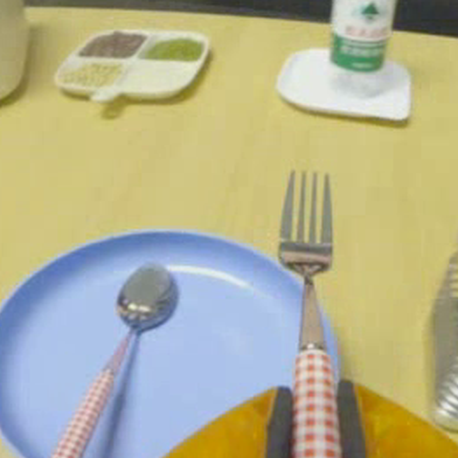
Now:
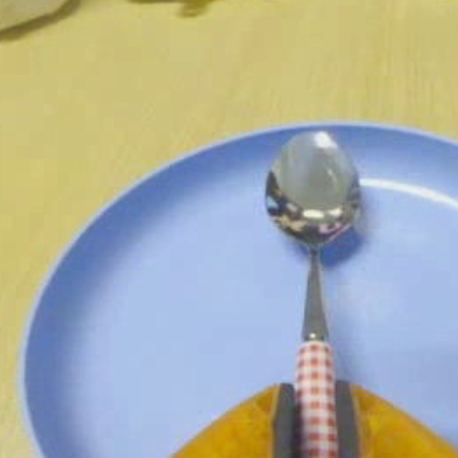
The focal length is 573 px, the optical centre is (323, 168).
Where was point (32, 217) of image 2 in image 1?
out of view
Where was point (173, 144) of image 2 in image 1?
[84, 231]
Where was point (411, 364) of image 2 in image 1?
[208, 394]
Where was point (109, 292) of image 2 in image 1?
[34, 334]
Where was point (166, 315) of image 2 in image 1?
[68, 351]
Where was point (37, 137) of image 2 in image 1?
out of view
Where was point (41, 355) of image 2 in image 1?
out of view
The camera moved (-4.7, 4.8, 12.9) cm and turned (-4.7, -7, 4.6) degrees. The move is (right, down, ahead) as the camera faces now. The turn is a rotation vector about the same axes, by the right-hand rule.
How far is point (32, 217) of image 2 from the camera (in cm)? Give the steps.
In image 1: out of view, so can't triangulate
Depth ≈ 26.3 cm
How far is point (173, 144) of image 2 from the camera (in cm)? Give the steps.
In image 1: (84, 231)
Lens distortion: too large to triangulate
Depth ≈ 30.1 cm
